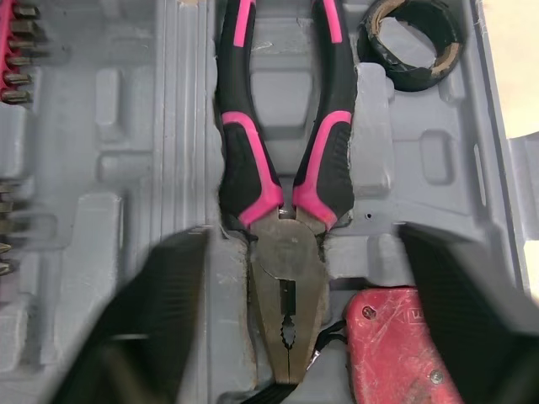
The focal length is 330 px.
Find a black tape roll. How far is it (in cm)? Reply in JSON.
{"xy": [431, 17], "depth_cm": 14.5}
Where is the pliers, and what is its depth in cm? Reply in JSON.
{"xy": [289, 278], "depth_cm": 11.4}
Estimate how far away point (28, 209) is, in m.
0.122
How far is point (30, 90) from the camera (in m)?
0.132
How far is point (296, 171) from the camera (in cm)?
13.2
